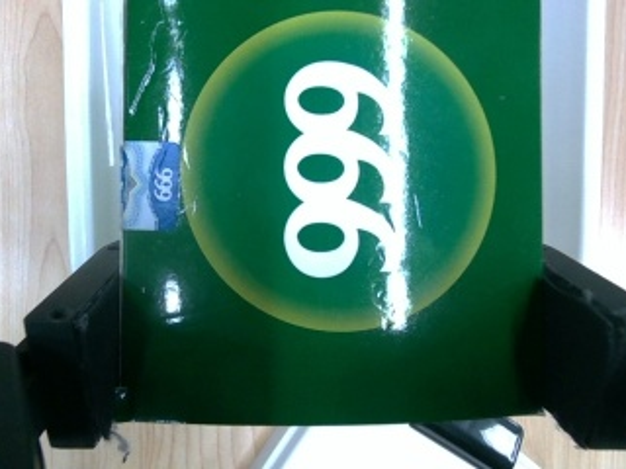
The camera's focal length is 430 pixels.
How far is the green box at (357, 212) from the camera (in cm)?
7.8
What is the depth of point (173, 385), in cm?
7.8
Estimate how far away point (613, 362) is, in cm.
6.5
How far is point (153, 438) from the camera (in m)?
0.26
